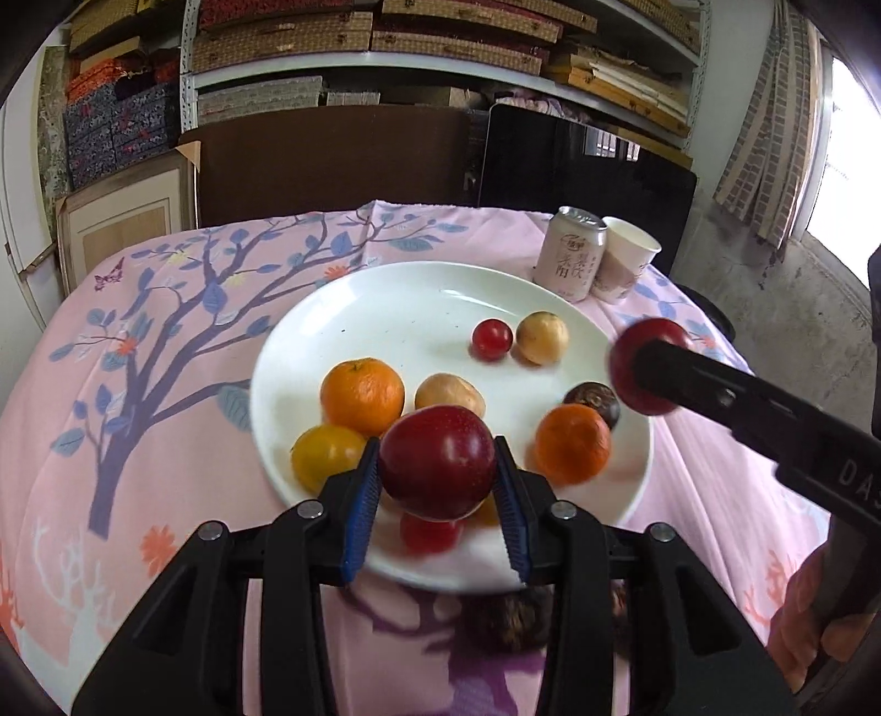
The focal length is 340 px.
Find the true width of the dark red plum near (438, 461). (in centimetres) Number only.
3.6
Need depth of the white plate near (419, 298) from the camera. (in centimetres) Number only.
28.5
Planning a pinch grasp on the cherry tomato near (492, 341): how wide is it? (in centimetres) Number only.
3.1
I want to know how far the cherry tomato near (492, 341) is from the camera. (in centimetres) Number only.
24.0
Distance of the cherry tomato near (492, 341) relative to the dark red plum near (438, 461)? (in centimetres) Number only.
15.8
